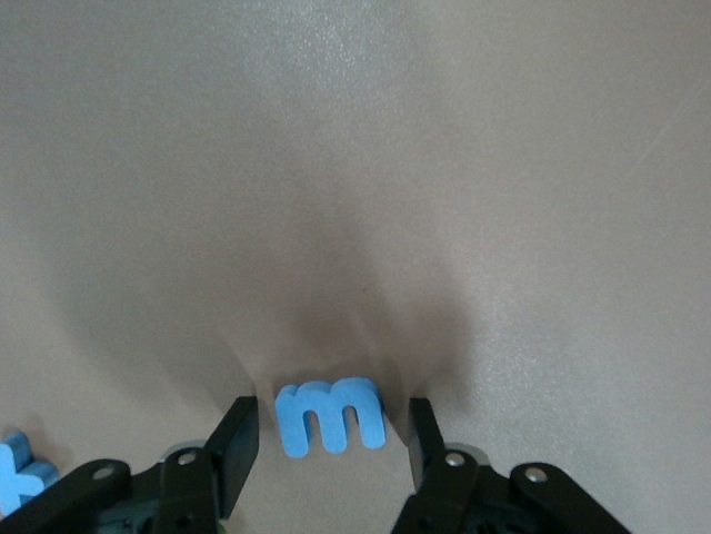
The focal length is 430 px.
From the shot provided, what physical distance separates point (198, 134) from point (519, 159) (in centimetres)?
10.6

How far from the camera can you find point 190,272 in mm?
151

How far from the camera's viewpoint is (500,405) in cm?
15.1

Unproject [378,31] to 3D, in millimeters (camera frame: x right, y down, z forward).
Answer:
(6, -75, 134)

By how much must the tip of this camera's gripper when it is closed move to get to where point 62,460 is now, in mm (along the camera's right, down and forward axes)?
(-105, 11, 1)

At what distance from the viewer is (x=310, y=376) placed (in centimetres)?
15.4

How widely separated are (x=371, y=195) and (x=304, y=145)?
2.7 centimetres

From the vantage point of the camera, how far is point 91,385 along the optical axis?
0.16 m

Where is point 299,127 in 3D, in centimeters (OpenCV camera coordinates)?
(-2.0, -4.7, 14.1)

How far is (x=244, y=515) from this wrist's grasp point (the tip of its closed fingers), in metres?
0.05

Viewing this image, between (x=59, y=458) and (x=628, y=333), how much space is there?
21.4 centimetres

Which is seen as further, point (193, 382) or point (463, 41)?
point (193, 382)

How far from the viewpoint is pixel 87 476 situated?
104 millimetres

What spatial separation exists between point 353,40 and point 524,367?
122 mm

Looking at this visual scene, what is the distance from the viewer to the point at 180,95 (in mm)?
142

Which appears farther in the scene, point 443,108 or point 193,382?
point 193,382

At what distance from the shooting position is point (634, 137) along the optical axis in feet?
0.44

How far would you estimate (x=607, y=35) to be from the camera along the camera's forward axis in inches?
5.14

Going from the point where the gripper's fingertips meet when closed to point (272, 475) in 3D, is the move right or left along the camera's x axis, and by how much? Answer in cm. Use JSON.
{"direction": "left", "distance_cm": 2.2}

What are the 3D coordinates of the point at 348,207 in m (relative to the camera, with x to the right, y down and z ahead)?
(-0.004, -0.021, 0.144)

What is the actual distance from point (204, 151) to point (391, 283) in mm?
77

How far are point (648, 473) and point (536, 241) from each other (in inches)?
3.66

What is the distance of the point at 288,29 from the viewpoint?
13.6 cm

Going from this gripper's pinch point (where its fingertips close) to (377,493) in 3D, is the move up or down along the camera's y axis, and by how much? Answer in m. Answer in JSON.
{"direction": "down", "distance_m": 0.020}

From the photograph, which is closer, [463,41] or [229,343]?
[463,41]
